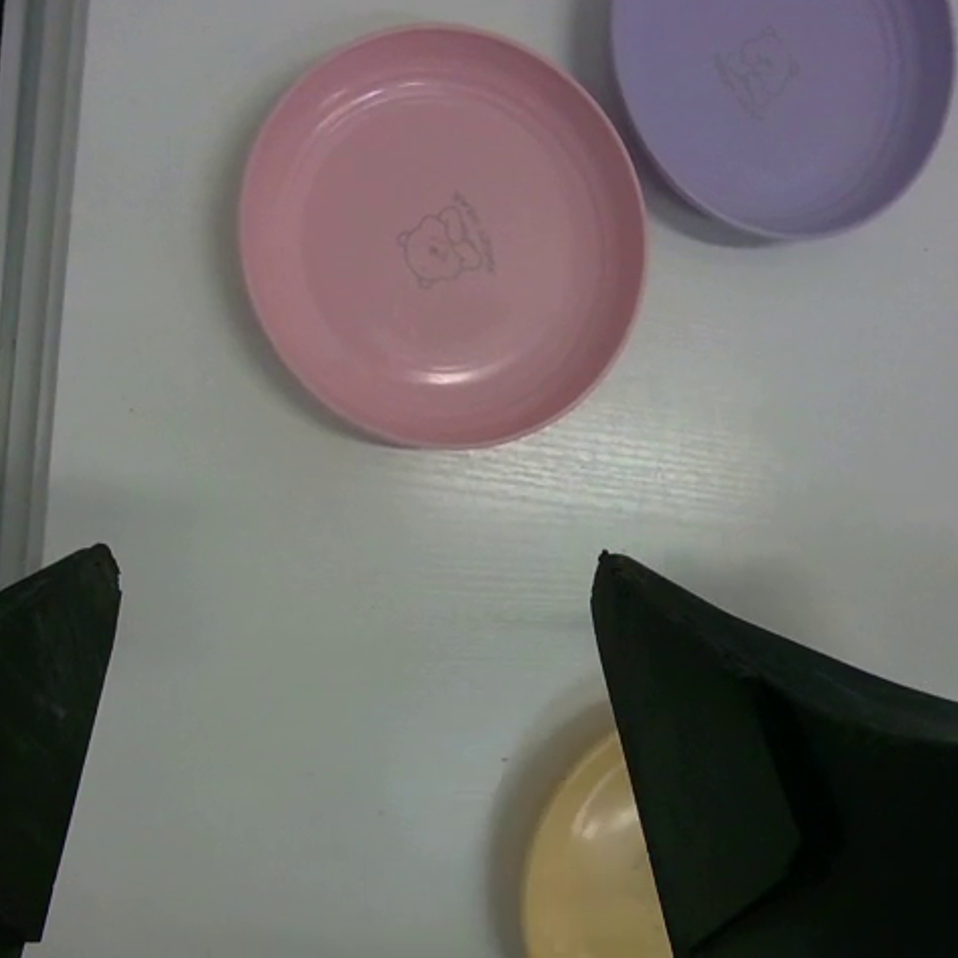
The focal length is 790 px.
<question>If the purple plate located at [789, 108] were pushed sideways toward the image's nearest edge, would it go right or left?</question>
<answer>Right</answer>
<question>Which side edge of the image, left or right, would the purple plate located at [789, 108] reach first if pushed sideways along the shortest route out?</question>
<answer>Right</answer>
